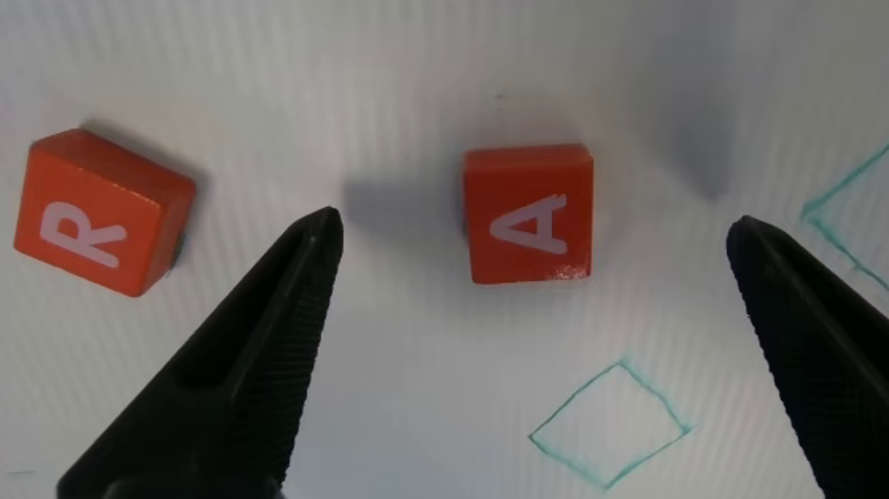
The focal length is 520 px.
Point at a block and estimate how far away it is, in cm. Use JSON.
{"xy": [107, 204], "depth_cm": 11.6}
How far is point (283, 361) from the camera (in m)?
0.09
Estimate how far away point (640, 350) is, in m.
0.15
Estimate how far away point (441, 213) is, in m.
0.13
